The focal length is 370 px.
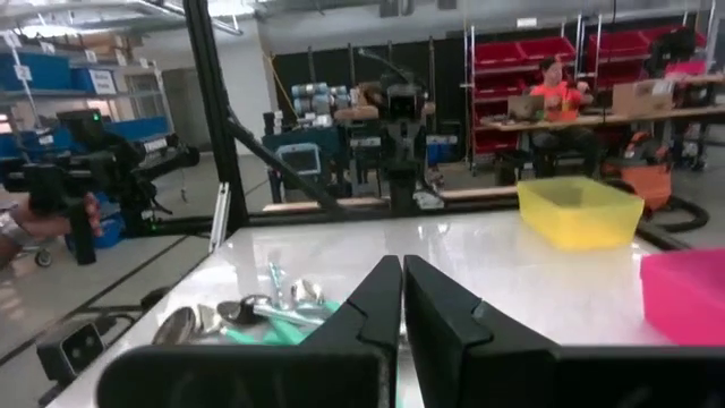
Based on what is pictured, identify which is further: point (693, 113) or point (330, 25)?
point (330, 25)

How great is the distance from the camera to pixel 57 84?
126.65 inches

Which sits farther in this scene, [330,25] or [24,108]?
[330,25]

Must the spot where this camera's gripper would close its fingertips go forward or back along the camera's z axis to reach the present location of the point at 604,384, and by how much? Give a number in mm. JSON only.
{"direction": "back", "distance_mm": 74}

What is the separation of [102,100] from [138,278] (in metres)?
2.232

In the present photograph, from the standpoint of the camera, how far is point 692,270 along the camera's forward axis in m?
0.376

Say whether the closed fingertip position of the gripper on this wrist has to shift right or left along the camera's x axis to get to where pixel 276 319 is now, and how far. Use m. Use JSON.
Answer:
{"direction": "left", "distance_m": 0.108}

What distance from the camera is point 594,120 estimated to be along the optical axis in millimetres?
2810

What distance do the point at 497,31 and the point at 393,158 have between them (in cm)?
454.2

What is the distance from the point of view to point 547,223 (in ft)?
1.943

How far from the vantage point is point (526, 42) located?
3.888 metres

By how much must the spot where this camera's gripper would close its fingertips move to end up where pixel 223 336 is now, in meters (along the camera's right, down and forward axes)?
(-0.171, 0.130, 0.309)

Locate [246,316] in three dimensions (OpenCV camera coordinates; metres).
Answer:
(-0.141, 0.132, 0.438)

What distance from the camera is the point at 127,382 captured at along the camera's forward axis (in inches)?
1.40

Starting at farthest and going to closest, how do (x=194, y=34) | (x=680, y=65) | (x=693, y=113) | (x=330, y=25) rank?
(x=330, y=25) → (x=680, y=65) → (x=693, y=113) → (x=194, y=34)

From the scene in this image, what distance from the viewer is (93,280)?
102.12 inches

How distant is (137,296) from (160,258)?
633 mm

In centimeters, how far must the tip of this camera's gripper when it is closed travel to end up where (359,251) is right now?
51.7

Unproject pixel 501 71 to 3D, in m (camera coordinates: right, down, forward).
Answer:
(1.491, -1.459, 3.952)

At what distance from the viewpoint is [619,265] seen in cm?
49.8

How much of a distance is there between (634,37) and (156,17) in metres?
5.342

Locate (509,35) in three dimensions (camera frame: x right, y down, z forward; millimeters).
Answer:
(1733, -2035, 4332)

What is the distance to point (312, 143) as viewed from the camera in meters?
2.822

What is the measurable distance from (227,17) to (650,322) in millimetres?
5256

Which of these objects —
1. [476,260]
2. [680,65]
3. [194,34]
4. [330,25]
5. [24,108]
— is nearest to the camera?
[476,260]

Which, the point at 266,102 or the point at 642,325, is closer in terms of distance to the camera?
the point at 642,325

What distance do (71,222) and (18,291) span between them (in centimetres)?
277.9
